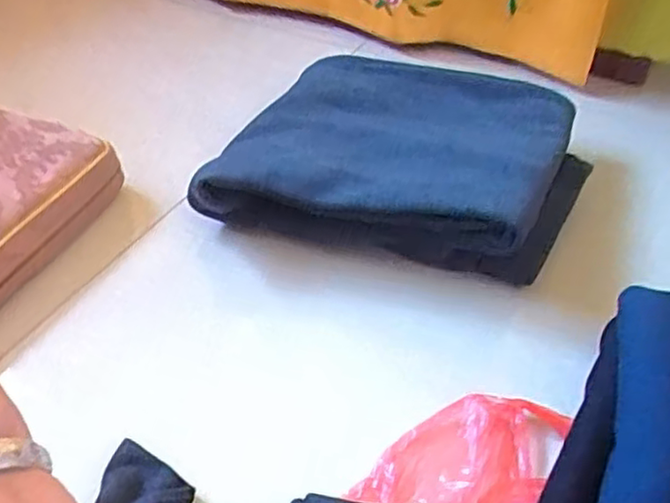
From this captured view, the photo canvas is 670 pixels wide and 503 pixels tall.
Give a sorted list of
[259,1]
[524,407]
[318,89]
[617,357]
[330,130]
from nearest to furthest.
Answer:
[617,357]
[524,407]
[330,130]
[318,89]
[259,1]

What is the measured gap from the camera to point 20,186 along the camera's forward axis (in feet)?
2.205

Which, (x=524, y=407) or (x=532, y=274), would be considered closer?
(x=524, y=407)

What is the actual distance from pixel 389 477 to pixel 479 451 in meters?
0.071

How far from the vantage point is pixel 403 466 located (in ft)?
1.746

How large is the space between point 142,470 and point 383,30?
0.744 metres

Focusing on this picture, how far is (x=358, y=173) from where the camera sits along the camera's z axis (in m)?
0.673

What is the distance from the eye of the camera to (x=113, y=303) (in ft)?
2.317

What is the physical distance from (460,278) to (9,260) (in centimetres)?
42.9

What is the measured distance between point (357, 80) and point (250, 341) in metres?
0.337

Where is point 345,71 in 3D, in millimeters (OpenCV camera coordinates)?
(12, -216, 843)

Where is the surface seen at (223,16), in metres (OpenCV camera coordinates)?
(-0.180, -0.380, 1.137)

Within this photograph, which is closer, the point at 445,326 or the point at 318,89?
the point at 445,326

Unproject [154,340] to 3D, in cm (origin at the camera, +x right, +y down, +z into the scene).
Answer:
(-18.0, 8.8, 70.1)

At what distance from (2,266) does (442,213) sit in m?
0.408

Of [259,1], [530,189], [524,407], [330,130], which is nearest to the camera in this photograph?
[524,407]

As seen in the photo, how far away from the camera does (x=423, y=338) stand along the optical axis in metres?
0.685

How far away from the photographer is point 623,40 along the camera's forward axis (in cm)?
87.6

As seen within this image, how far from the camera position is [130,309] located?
701 mm

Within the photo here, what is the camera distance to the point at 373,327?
27.37 inches

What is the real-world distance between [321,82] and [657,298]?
1.548 feet

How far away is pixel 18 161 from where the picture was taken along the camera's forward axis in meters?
0.691

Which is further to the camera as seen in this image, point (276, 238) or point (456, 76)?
point (456, 76)
